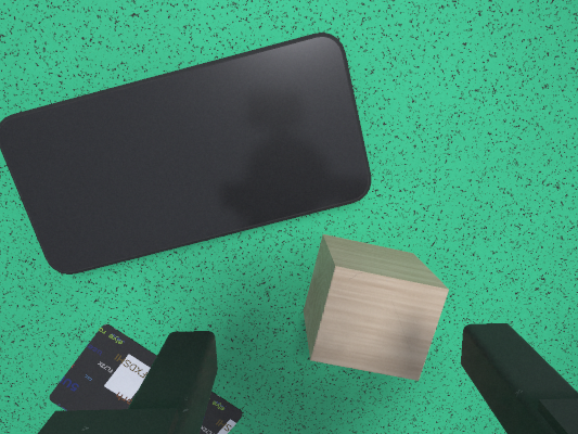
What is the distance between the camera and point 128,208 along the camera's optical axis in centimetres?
19.8

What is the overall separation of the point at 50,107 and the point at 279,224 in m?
0.11

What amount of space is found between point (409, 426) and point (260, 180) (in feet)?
0.51

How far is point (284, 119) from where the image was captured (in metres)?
0.19

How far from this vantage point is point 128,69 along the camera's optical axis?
192mm

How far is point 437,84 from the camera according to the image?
7.77 inches

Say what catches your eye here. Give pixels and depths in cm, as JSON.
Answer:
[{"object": "phone", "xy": [190, 154], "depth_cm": 19.3}, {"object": "block", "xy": [372, 308], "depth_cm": 17.1}, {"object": "card", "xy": [118, 381], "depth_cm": 22.5}]

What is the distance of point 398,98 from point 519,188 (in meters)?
0.07

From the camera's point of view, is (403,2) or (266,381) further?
(266,381)

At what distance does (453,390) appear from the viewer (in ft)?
0.77

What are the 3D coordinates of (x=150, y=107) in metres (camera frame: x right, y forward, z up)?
(-0.058, 0.188, 0.046)

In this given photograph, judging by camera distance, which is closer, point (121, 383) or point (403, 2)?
point (403, 2)

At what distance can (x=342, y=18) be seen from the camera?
190 mm

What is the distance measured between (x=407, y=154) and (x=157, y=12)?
0.12 metres

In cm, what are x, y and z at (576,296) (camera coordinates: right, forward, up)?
(14.5, 22.3, -4.0)

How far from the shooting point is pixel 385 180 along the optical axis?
0.21 metres

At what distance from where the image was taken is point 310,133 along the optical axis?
0.19 metres
